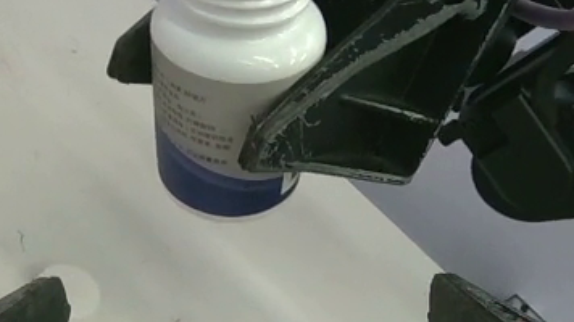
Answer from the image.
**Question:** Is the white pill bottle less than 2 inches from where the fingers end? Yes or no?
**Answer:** No.

